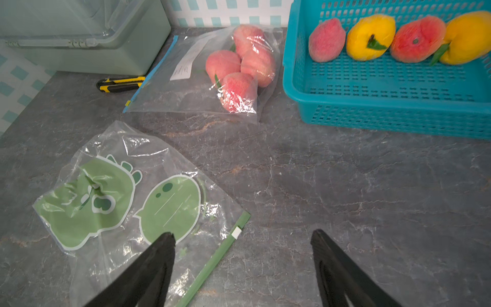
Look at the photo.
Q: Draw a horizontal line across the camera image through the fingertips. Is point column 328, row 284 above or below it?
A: Below.
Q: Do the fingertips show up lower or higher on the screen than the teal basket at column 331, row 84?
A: Lower.
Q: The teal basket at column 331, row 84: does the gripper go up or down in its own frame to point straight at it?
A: Up.
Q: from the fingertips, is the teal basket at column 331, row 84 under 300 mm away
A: No.
